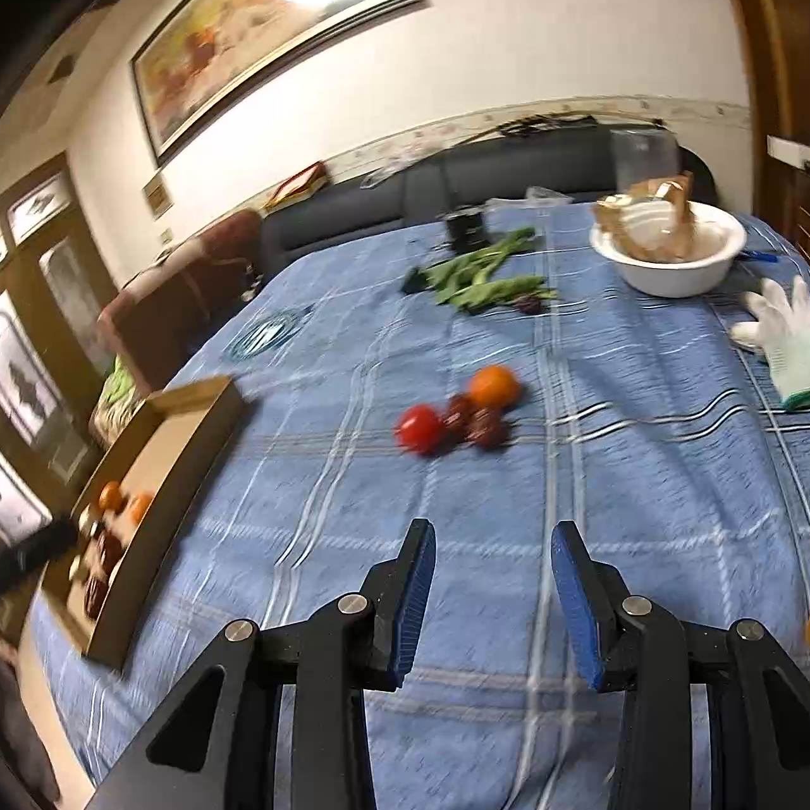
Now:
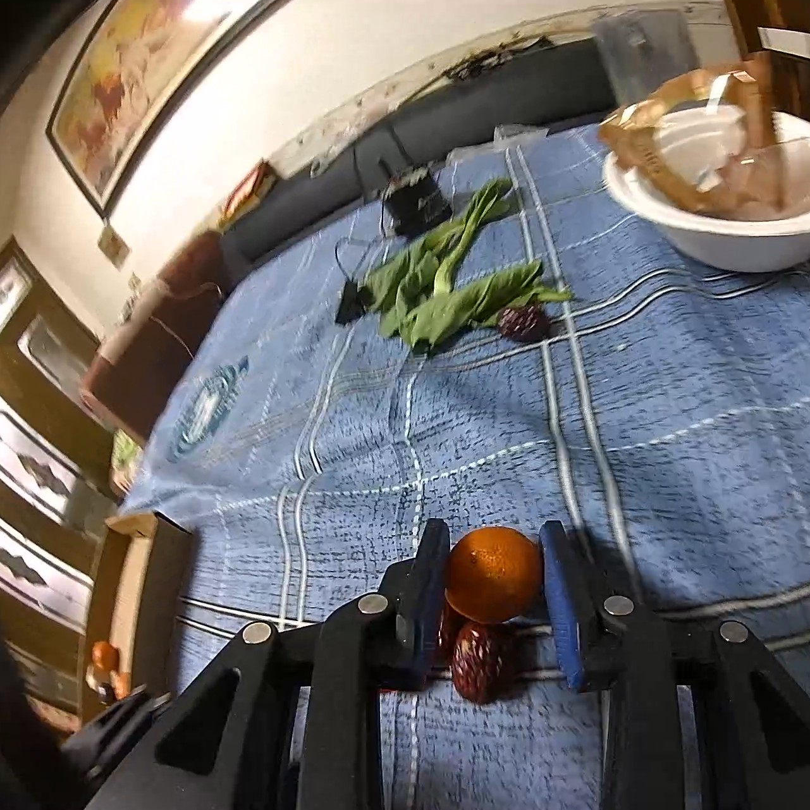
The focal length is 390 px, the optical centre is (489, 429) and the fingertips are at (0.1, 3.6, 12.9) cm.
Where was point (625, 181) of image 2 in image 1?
[602, 238]
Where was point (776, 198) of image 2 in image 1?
[685, 254]
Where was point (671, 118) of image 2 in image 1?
[636, 206]
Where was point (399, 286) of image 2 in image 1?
[450, 277]
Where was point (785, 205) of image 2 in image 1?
[689, 257]
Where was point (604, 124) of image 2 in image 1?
[598, 205]
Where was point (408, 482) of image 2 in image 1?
[452, 363]
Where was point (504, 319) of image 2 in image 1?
[517, 302]
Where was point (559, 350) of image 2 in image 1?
[545, 320]
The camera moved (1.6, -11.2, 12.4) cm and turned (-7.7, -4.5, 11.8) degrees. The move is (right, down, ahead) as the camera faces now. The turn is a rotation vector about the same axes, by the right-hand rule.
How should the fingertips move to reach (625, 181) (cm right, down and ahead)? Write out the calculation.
In image 1: (602, 238)
Lens distortion: large, but it mostly cancels out here
Without the rotation = (602, 238) rotated by (7.7, 4.5, -11.8) degrees = (595, 137)
Shift in y = 137 - 181 = -44 px
Pixels from centre = 137 - 429 = -292 px
Depth = (focal length · move down - pixels from centre · move ahead) / shift = (390 · (-11.2) - (-292) · 12.4) / (-44) = (-4368 - (-3620.8)) / (-44) = -747.2 / (-44) = 17.0 cm
Right of the camera ≈ 7.3 cm
Down from the camera ≈ -13.5 cm
From the fingertips = (right, down, depth) - fingertips = (7.3, -13.5, 17.0) - (0.1, 3.6, 12.9) = (7.2, -17.1, 4.1) cm
Between the fingers? no
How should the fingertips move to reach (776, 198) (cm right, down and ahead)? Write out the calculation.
In image 1: (685, 254)
Lens distortion: too large to triangulate
Estimated depth ≈ 12.4 cm
Right of the camera ≈ 13.8 cm
Down from the camera ≈ -11.1 cm
From the fingertips = (right, down, depth) - fingertips = (13.8, -11.1, 12.4) - (0.1, 3.6, 12.9) = (13.7, -14.7, -0.5) cm
Between the fingers? no
